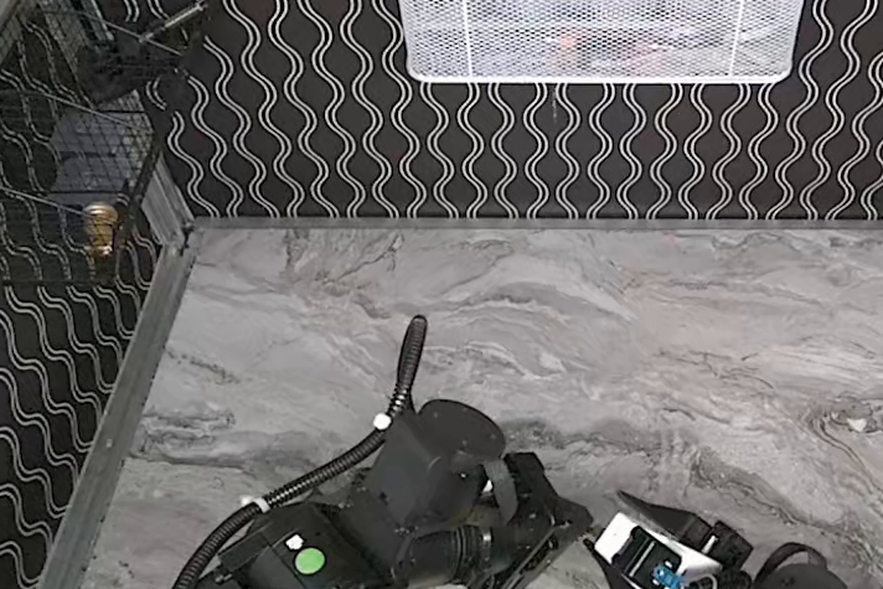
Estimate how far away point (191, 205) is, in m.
1.237
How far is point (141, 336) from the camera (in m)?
1.165
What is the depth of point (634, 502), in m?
0.697
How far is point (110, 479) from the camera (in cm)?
101.2
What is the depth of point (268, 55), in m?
1.067
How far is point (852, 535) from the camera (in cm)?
94.9
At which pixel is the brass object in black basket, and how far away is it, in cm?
(99, 215), 82.3 cm
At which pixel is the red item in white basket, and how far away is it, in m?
(572, 40), 0.971 m
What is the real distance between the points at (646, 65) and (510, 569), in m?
0.523
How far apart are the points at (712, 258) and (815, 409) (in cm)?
24.7
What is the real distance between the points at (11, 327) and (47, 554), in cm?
25.5
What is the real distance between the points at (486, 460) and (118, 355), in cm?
77.4
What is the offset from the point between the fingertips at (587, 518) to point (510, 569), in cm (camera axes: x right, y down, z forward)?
-5.5, 1.7, -8.5
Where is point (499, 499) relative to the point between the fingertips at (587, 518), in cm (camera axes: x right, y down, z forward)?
-6.3, -3.1, -8.3
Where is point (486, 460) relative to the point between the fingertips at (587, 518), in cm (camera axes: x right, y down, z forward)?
-6.3, -7.2, -18.0
